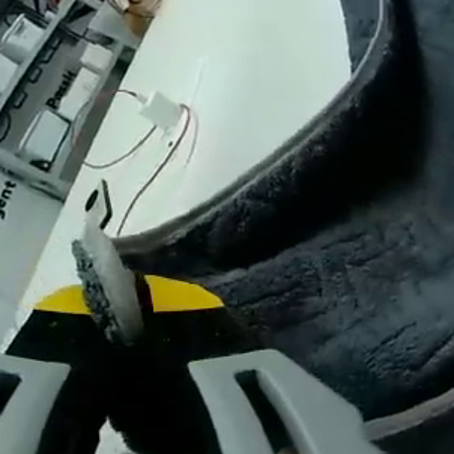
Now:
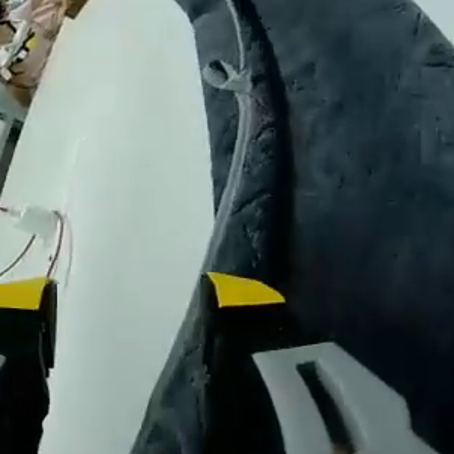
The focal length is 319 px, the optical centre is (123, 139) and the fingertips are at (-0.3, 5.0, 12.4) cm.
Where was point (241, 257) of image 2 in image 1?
[371, 92]
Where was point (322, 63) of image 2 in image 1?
out of view
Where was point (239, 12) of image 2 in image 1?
out of view
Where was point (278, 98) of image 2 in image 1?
out of view
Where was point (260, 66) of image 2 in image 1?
out of view
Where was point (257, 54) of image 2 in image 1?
out of view
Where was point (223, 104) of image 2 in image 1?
[358, 5]
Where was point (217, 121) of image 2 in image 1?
[352, 17]
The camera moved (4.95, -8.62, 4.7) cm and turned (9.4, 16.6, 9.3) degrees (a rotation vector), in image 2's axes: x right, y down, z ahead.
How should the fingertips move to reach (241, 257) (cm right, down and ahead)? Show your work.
Same point in image 1: (371, 92)
Lens distortion: too large to triangulate
Estimated depth ≈ 15.0 cm
Right of the camera ≈ 6.1 cm
Down from the camera ≈ 6.2 cm
From the fingertips = (right, down, depth) − fingertips = (6.1, 6.2, 15.0) − (-0.3, 5.0, 12.4) = (6.4, 1.2, 2.6) cm
Would the fingertips close on that exact spot? no
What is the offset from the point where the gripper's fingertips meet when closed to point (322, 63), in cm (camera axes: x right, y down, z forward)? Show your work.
Same point in image 1: out of view, so can't triangulate
Estimated depth ≈ 18.2 cm
Right of the camera ≈ 13.5 cm
Down from the camera ≈ -5.1 cm
From the fingertips = (right, down, depth) − fingertips = (13.5, -5.1, 18.2) − (-0.3, 5.0, 12.4) = (13.8, -10.1, 5.8) cm
Would the fingertips close on that exact spot? no
